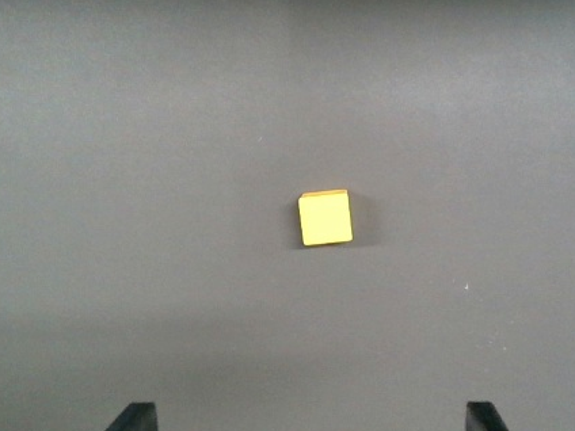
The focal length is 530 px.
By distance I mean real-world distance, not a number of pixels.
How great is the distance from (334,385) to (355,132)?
11.61 inches

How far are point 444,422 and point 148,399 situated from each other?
354mm

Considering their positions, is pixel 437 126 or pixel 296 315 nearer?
pixel 437 126

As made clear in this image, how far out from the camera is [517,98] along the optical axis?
551mm

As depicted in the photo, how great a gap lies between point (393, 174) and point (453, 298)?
159 mm

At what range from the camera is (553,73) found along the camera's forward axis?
1.784 ft

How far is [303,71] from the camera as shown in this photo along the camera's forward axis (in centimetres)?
57.2

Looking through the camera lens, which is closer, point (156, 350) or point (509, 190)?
point (509, 190)

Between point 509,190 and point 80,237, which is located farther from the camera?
point 80,237

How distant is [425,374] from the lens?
0.597 meters

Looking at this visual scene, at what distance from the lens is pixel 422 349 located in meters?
0.594

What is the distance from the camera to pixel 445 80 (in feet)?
1.828

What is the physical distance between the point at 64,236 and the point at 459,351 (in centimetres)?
47.3

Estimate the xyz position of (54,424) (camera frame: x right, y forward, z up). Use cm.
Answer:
(-28.1, 65.1, -25.5)

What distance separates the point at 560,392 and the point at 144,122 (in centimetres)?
57.0

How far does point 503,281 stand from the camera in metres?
0.575

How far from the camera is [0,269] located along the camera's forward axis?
0.634 m

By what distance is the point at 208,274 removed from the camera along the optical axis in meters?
0.609

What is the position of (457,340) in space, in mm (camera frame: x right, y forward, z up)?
(197, 588, -146)

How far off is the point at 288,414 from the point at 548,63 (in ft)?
1.623

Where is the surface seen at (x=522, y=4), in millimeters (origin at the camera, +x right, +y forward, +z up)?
(249, 540, 224)
